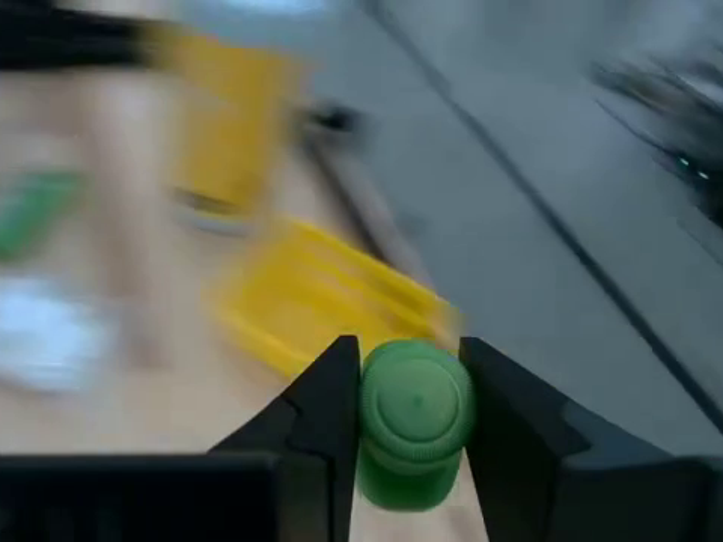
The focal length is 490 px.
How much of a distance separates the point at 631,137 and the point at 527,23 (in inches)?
40.60

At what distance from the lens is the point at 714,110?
257.7 centimetres

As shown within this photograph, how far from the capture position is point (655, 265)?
1935 mm

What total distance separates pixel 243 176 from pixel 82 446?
22.5cm

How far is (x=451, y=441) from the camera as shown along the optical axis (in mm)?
86

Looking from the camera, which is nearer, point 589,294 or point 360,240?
point 360,240

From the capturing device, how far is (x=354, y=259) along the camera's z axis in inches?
16.37

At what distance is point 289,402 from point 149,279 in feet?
1.205

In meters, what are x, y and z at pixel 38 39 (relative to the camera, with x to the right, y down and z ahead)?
(-0.346, -0.248, 0.523)

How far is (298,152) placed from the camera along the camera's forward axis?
54.4 centimetres

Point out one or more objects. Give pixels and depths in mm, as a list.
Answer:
- round cap [411,405]: 86 mm

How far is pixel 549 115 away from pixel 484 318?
1.361 m

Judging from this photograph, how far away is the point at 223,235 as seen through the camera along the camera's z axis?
44.9cm

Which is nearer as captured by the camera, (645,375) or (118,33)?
(118,33)

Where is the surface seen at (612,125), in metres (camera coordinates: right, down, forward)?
(1.292, -0.748, 2.504)

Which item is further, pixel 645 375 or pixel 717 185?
pixel 717 185

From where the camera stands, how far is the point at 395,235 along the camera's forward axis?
49.9cm

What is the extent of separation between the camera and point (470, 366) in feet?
0.296
